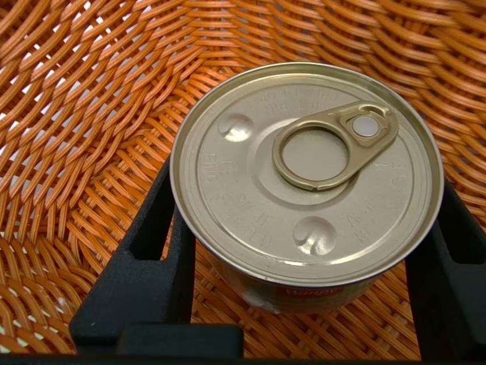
Which half of a mirrored copy of this photo contains the gold pull-tab lid, left or right? Format: JSON

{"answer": "left"}

Facing the same way as the lens, would the gold pull-tab lid be off to your right or left? Format: JSON

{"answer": "right"}

